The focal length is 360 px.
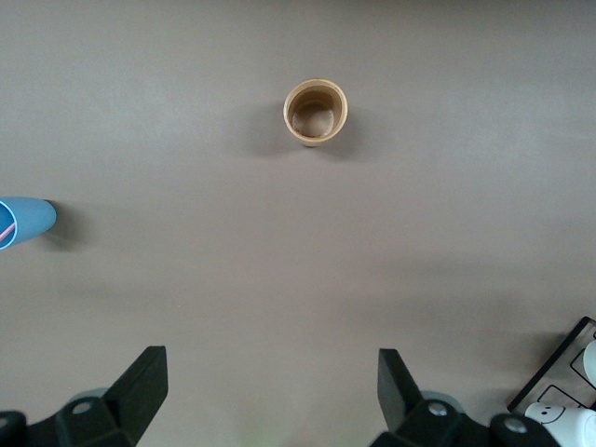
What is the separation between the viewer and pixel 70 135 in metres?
0.594

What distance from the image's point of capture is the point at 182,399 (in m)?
0.672

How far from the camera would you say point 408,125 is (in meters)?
0.589

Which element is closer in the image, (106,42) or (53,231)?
(106,42)

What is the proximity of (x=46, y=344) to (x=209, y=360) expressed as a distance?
0.993 ft

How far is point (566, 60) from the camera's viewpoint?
571 millimetres

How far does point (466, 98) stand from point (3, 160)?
0.775m

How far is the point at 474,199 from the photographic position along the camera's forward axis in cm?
60.9

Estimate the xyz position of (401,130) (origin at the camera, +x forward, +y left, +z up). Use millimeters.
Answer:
(591, -167, 155)

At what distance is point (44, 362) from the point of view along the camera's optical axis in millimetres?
661

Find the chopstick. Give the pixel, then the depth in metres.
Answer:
(6, 230), 0.523 metres

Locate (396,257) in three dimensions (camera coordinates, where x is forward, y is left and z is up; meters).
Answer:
(0.626, -0.166, -0.056)

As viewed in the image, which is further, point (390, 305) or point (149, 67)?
point (390, 305)

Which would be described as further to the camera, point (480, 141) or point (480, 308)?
point (480, 308)

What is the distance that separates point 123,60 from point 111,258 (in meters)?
0.332

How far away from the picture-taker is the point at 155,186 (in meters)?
0.607

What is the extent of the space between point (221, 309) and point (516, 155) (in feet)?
1.870

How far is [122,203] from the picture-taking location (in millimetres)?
612
